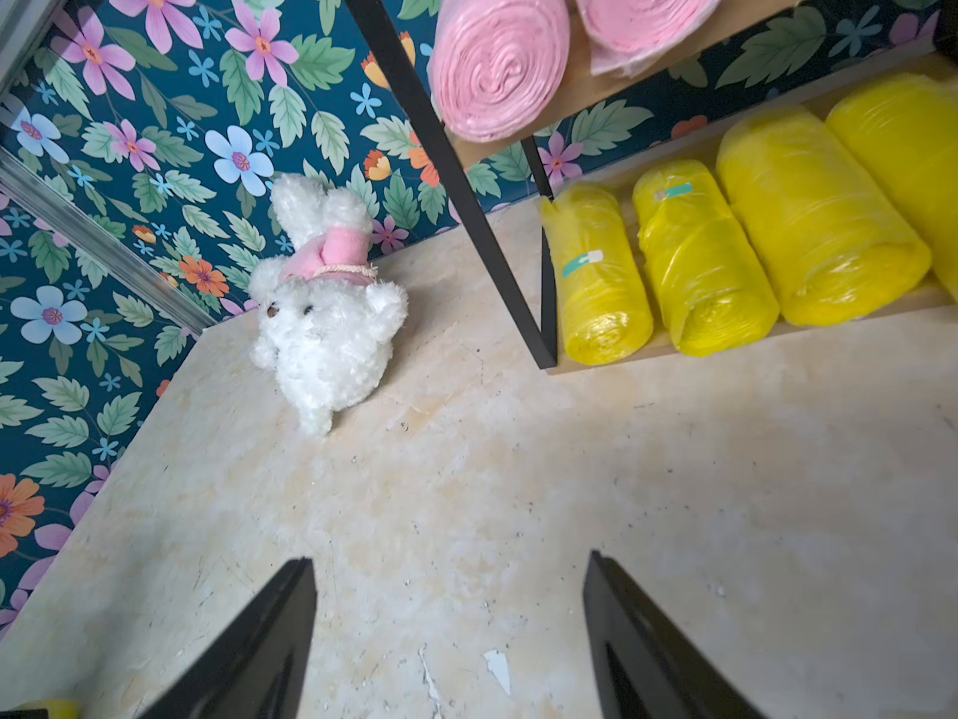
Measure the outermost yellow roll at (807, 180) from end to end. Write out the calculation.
True size: about 13.2 cm
Endpoints: (774, 109), (870, 312)
Size in the image = sqrt((870 - 774)^2 + (312 - 109)^2) = 225 px
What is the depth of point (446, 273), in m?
0.450
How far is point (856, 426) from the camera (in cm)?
19.1
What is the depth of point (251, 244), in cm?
63.5
